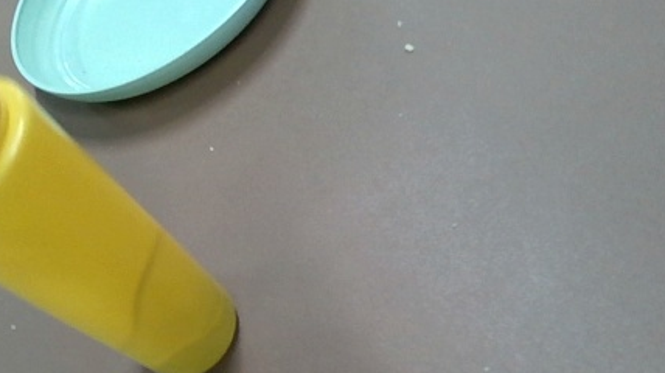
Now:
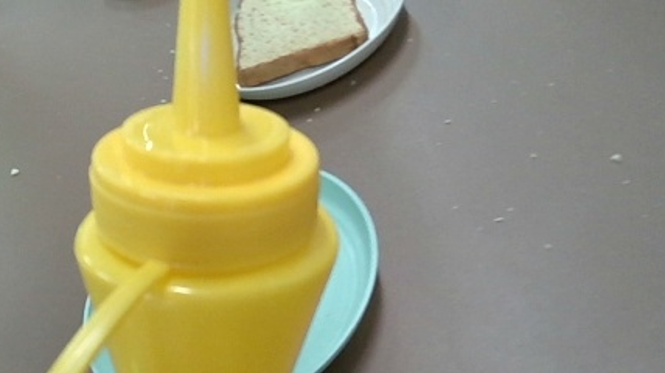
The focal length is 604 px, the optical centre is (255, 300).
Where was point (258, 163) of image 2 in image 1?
moved
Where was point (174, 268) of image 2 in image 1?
moved
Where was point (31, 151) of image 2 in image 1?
out of view
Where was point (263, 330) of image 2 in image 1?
moved
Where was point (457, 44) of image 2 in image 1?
out of view
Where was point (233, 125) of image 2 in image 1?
moved
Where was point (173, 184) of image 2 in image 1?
moved
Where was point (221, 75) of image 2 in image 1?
moved
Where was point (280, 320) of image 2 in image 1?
moved
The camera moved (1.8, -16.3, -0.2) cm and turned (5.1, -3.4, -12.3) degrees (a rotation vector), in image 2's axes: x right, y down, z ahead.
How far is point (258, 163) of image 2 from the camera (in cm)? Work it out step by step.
Match in image 1: it moved, so can't triangulate
Estimated depth ≈ 8.7 cm
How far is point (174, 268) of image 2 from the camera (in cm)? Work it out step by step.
Match in image 1: it moved, so can't triangulate
Estimated depth ≈ 9.0 cm
